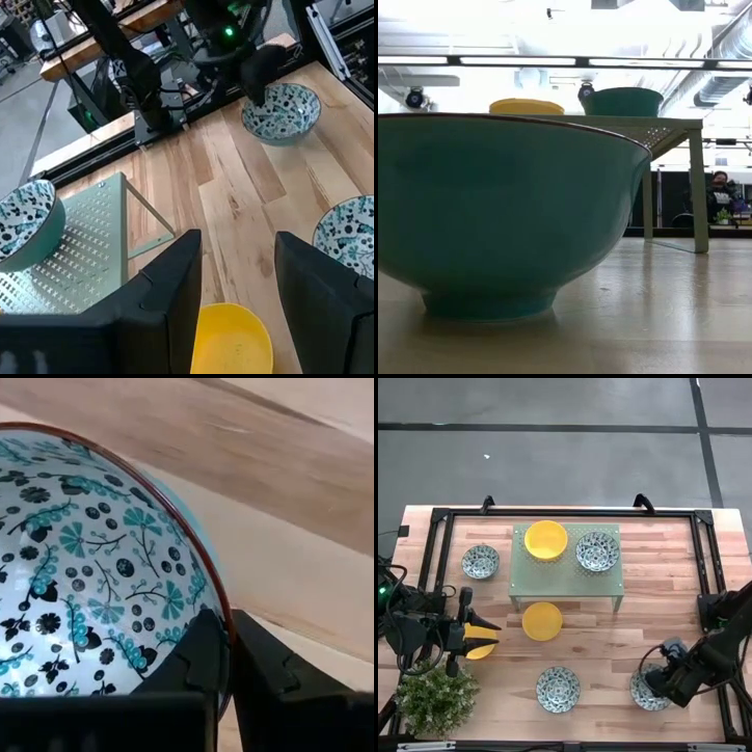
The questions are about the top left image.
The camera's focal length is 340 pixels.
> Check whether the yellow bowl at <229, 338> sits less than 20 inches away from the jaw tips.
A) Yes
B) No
A) Yes
